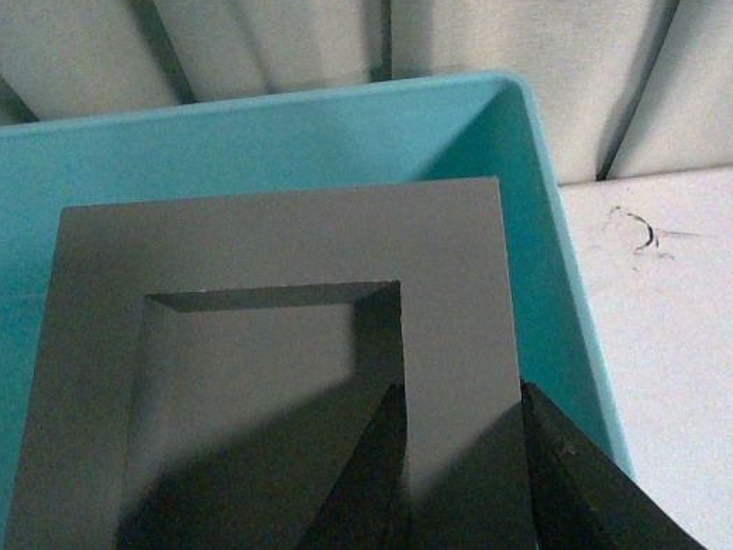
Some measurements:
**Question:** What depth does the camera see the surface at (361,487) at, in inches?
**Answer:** 2.9in

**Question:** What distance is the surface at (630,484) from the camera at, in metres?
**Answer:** 0.071m

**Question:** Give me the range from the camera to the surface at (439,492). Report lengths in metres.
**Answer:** 0.085m

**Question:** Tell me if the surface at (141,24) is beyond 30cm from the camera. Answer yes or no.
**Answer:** No

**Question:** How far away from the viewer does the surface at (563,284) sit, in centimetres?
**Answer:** 15.2cm

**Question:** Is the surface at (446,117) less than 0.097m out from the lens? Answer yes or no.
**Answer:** No

